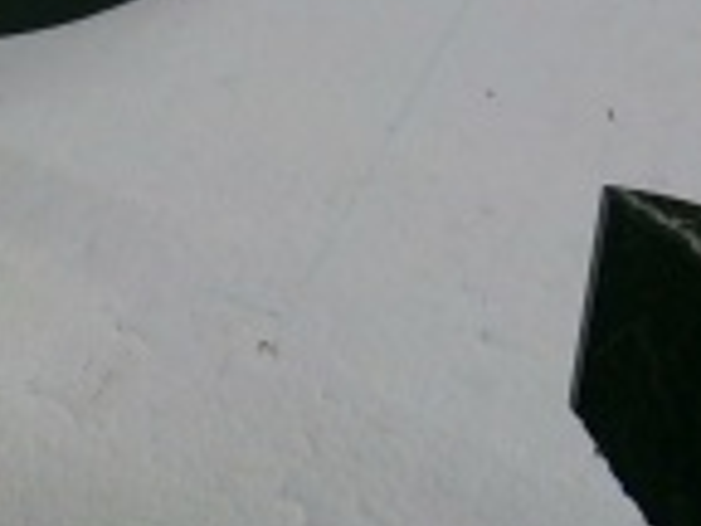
the spot at (654, 435) depth (from camera) (mm): 104
nearest pick (the spot at (216, 148), the spot at (153, 353)): spot at (153, 353)
sensor-to-spot at (610, 523) distance (mm): 171
d(the spot at (216, 148), the spot at (654, 435)) (mm): 134
